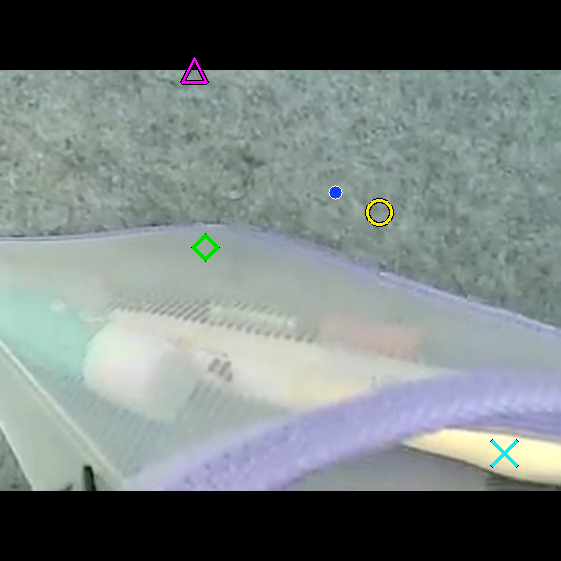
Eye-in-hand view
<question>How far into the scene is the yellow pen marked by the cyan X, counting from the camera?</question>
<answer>Relative to the camera, the yellow pen marked by the cyan X sits at a depth of 0.144 meters.</answer>
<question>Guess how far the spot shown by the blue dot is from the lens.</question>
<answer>The spot shown by the blue dot appears at a camera distance of 0.365 meters.</answer>
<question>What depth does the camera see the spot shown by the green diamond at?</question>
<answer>The photo places the spot shown by the green diamond at a depth of 0.300 meters.</answer>
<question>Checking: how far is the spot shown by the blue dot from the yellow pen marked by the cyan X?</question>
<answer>The real-world distance between the spot shown by the blue dot and the yellow pen marked by the cyan X is approximately 0.230 meters.</answer>
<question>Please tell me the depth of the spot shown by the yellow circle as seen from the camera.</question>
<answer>The distance between the lens and the spot shown by the yellow circle is 0.370 meters.</answer>
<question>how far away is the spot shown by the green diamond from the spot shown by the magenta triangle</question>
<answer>The spot shown by the magenta triangle and the spot shown by the green diamond are 0.095 meters apart.</answer>
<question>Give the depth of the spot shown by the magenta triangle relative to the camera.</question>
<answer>Relative to the camera, the spot shown by the magenta triangle sits at a depth of 0.357 meters.</answer>
